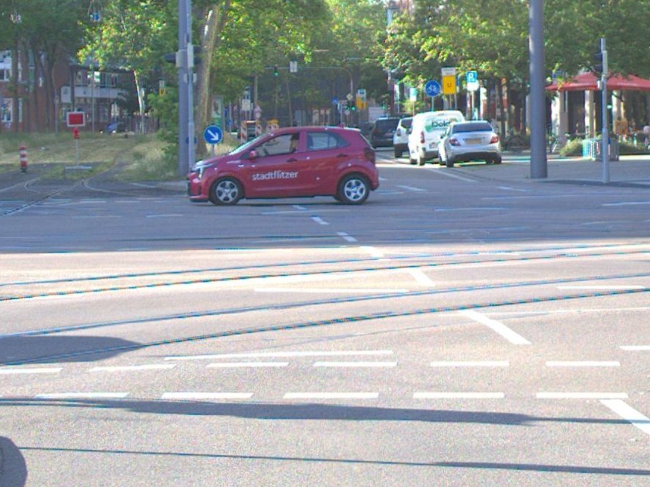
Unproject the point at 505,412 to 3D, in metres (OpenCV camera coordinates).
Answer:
(0.96, 0.89, 13.63)

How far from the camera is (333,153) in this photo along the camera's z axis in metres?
47.9

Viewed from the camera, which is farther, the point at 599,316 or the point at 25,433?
the point at 599,316

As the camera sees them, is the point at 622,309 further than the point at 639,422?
Yes

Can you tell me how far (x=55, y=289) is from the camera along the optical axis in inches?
946

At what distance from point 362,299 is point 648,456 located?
10587 mm

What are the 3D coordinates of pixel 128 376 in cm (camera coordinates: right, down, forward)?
(-120, 80, 1572)

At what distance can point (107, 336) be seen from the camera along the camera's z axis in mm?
18870

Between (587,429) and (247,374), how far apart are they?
3319mm

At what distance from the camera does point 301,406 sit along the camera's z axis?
45.4ft

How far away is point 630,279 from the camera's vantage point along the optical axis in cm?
2452

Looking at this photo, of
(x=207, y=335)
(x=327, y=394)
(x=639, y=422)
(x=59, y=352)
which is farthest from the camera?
(x=207, y=335)

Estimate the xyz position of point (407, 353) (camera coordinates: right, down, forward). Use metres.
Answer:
(0.54, 0.73, 16.94)

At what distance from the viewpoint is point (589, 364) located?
16098 mm

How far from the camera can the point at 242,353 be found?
57.1ft

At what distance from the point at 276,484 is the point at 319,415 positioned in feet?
8.38

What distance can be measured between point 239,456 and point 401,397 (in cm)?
262

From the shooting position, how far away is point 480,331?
18.5 meters

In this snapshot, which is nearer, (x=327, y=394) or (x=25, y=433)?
(x=25, y=433)

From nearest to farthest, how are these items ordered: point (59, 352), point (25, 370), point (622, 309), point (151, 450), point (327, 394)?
point (151, 450) → point (327, 394) → point (25, 370) → point (59, 352) → point (622, 309)

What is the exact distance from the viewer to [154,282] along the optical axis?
2513 centimetres

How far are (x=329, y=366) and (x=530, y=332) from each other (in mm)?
2644

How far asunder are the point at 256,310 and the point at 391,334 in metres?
2.86
